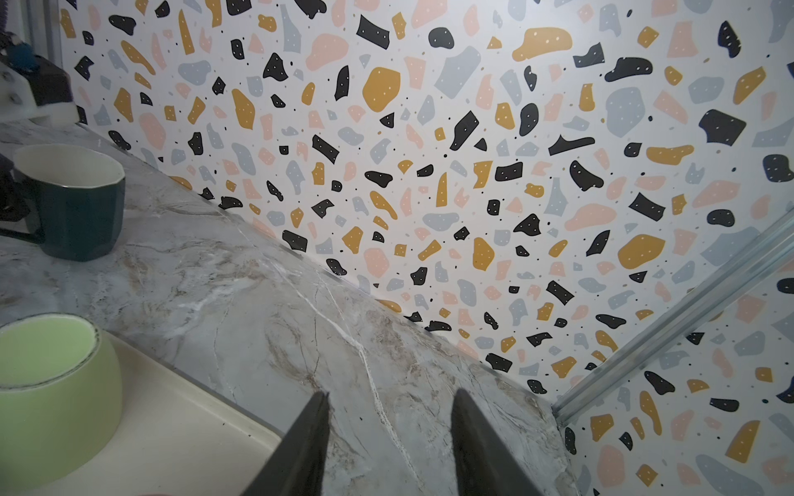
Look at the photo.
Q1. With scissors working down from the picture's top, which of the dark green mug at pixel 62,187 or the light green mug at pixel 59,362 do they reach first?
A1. the dark green mug

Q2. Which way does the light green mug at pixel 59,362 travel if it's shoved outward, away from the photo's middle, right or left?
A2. left

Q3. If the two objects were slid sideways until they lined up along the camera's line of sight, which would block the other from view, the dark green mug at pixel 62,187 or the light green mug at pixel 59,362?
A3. the light green mug

